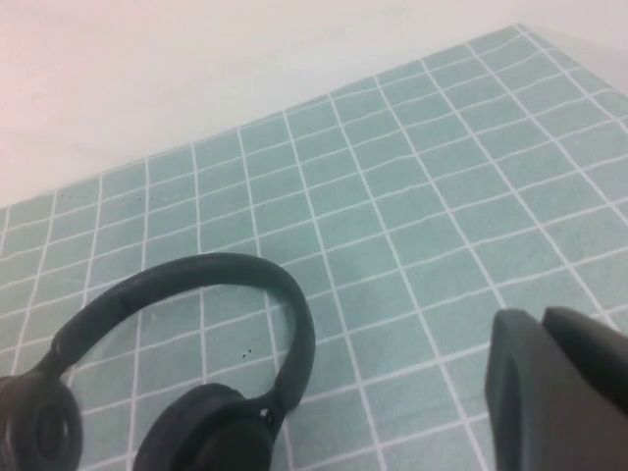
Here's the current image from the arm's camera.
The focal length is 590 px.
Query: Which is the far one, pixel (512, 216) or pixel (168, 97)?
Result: Pixel (168, 97)
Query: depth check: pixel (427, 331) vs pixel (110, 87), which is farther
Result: Pixel (110, 87)
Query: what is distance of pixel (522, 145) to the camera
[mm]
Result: Roughly 517mm
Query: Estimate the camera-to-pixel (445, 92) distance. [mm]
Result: Roughly 613mm
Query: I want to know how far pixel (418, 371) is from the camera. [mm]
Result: Roughly 377mm
